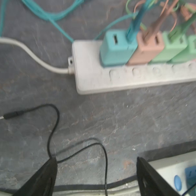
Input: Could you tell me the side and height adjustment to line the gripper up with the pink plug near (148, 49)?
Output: You'd go 2.7in to the right and 3.1in up.
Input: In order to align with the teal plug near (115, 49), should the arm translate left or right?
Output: Right.
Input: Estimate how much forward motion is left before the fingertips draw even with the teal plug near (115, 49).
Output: 3.2in along the approach axis.
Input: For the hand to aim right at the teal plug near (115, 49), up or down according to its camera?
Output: Up, as the camera sees it.
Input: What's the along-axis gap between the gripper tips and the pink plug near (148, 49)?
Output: 3.7in from the fingertips.
